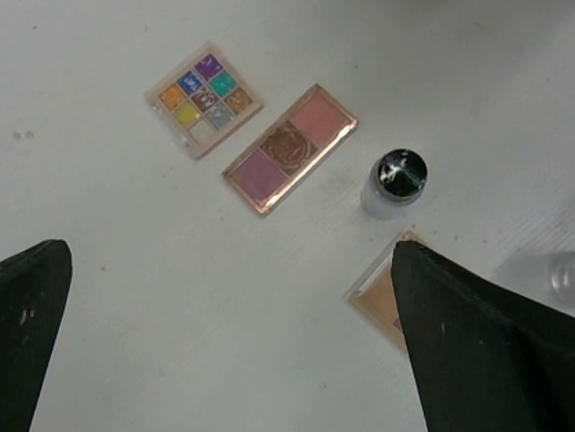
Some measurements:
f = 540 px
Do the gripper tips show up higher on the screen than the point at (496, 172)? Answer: no
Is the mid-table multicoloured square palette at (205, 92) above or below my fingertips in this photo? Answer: above
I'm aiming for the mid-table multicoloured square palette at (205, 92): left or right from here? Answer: left
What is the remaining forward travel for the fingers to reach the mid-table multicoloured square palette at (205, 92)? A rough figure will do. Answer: roughly 10 in
